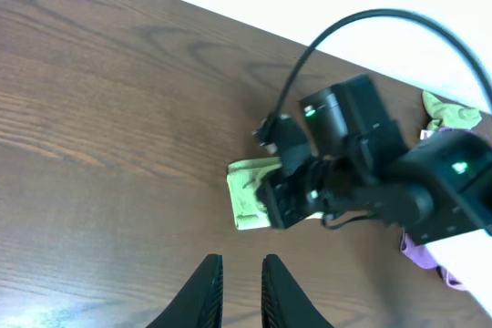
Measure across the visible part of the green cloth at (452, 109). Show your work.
True span ≈ 11.8 cm
Edge pixels: (426, 111), (476, 108)
Span in the image = √((476 - 426)² + (111 - 108)²) = 50 px
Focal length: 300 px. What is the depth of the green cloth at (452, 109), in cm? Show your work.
Depth = focal length × true span / span in the image = 300 × 11.8 / 50 = 70.8 cm
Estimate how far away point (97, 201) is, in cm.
42.8
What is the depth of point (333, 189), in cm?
28.7
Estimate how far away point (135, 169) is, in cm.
45.9
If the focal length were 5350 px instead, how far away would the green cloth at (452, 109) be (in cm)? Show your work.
Depth = focal length × true span / span in the image = 5350 × 11.8 / 50 = 1262.6 cm
